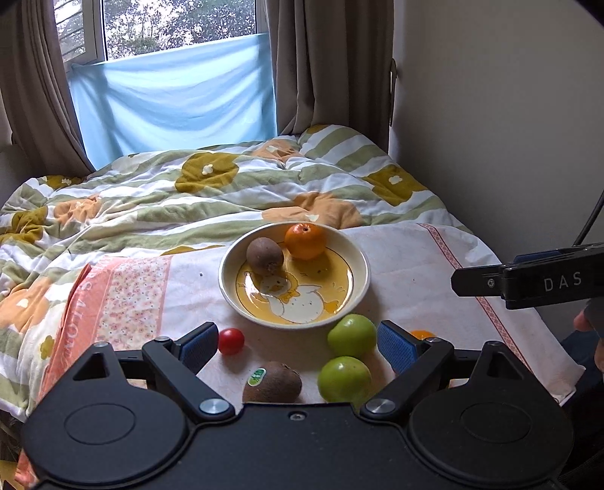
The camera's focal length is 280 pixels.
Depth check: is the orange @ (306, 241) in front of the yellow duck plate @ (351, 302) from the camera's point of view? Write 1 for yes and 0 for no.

0

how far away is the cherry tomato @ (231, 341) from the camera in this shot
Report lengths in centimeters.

About 30.3 centimeters.

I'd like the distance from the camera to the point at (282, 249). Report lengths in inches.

Approximately 17.2 inches.

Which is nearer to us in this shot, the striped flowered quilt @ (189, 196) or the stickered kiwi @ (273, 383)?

The stickered kiwi, it seems.

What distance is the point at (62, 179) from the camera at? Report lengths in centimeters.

Estimated at 107.7 centimeters.

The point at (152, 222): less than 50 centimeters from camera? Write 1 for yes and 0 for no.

0

